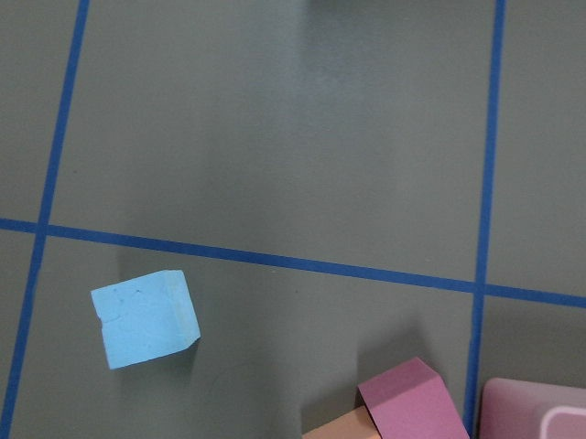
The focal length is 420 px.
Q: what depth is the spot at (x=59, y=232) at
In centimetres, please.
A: 38.4 centimeters
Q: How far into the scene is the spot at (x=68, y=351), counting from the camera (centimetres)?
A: 37.4 centimeters
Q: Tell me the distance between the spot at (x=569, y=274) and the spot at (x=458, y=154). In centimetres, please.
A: 14.8 centimeters
